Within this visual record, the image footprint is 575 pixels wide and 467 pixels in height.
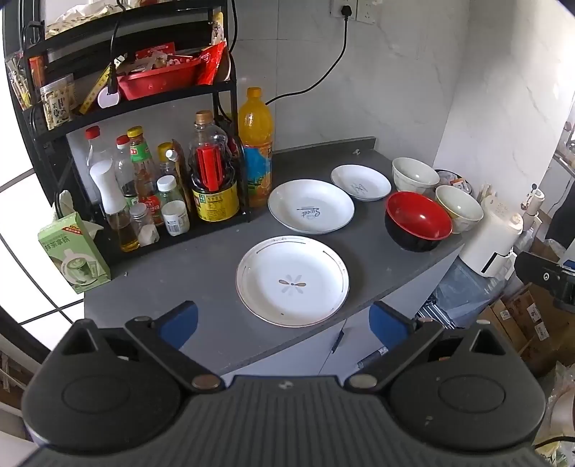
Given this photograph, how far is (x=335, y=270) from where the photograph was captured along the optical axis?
0.492 meters

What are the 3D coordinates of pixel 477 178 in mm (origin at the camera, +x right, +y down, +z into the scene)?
(948, -289, 1040)

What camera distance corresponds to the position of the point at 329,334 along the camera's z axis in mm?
519

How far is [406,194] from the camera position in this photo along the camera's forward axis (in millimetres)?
595

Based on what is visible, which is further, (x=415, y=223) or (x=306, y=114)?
(x=306, y=114)

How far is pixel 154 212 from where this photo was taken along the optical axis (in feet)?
1.727

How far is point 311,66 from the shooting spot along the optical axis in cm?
63.7

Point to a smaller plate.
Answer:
(360, 182)

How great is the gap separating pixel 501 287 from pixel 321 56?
1.045 metres

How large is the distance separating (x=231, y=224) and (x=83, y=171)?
0.412 meters

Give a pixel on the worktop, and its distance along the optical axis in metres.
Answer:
[187, 273], 0.499 metres

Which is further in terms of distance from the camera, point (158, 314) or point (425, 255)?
point (425, 255)

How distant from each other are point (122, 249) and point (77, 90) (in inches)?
14.99

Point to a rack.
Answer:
[230, 119]

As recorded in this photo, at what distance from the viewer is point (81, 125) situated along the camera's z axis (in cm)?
32.2

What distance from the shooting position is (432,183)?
69.1 centimetres

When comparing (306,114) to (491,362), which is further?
(306,114)

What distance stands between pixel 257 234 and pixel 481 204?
0.797 m

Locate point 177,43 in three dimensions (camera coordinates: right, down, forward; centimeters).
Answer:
(-23.0, -41.5, 42.5)

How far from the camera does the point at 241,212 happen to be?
602mm
